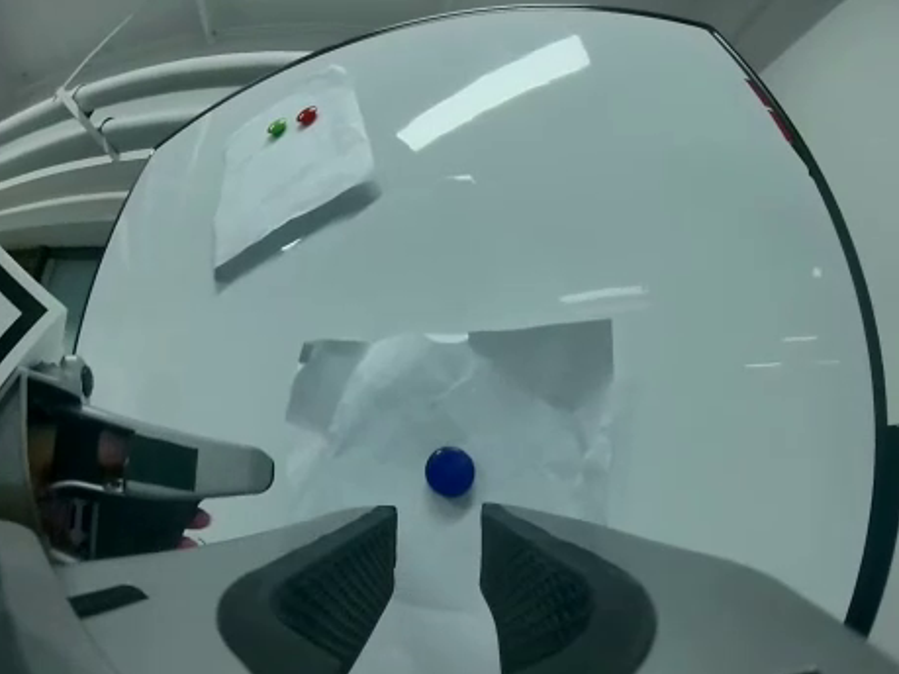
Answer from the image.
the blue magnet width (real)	2.9 cm
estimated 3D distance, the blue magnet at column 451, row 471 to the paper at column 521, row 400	5.9 cm
